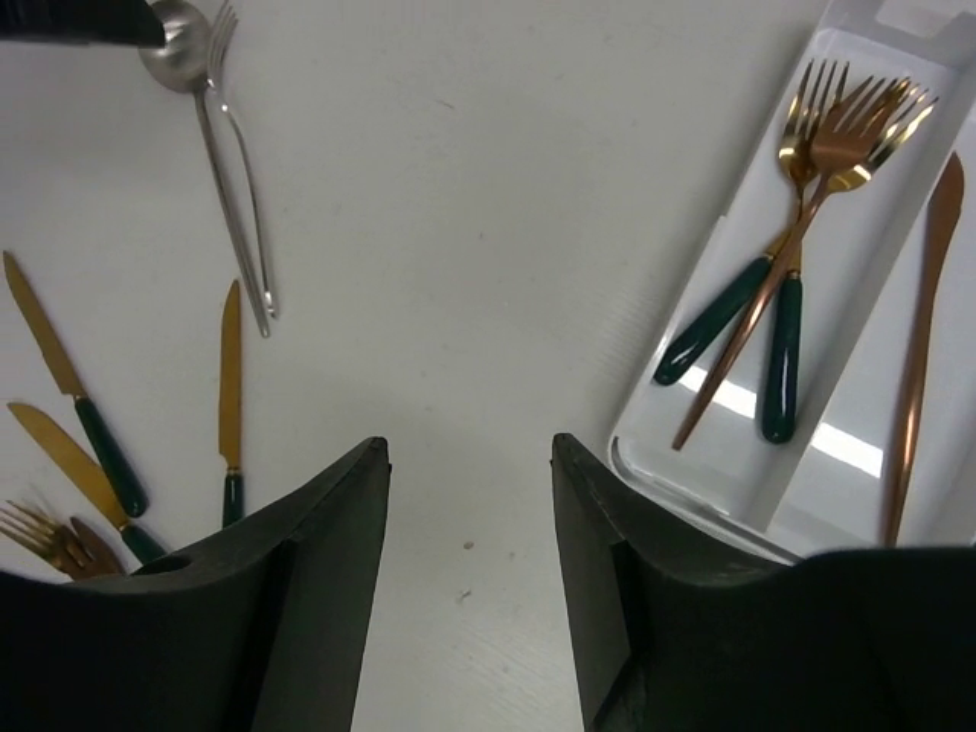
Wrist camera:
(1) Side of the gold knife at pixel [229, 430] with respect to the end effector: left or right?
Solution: left
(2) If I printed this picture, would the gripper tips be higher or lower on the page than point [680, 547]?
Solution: higher
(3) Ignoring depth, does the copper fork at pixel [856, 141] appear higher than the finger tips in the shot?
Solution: yes
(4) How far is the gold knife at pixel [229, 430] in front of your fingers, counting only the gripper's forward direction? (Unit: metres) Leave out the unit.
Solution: 0.121
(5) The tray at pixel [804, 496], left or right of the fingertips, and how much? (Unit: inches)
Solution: 6.5 to the right
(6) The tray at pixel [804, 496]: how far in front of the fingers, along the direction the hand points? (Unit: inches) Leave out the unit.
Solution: 2.5
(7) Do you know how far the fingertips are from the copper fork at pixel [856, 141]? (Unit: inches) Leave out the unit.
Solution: 10.9
